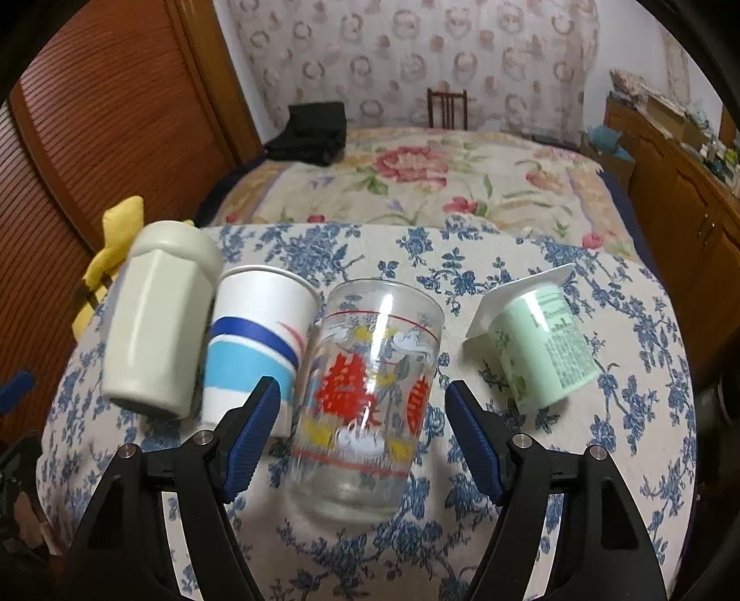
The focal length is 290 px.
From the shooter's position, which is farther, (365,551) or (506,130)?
(506,130)

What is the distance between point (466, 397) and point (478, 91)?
6.095 ft

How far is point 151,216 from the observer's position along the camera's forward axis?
71.0 cm

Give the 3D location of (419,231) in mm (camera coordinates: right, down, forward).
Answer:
(49, -65, 238)

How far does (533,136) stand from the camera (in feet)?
4.321

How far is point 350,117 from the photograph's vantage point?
1.594 metres

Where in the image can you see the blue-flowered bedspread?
(651,470)

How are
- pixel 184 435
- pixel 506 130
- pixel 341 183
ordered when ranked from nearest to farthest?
pixel 184 435 < pixel 341 183 < pixel 506 130

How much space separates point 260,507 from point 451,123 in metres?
1.940

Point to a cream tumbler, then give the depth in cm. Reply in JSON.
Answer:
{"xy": [153, 319], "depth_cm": 14.3}

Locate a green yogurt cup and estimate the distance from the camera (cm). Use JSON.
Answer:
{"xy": [541, 342], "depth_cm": 11.2}

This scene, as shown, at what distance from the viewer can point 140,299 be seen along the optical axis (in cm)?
14.4

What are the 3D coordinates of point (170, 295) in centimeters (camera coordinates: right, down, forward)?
(-12.6, -0.7, 15.8)

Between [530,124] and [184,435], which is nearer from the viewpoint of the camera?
[184,435]

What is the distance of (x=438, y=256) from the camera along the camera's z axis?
21.7cm

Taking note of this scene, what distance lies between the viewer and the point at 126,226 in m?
0.453

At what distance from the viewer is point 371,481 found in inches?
3.66

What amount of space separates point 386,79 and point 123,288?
6.015ft

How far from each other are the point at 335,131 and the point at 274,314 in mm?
971

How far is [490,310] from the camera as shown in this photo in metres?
0.134
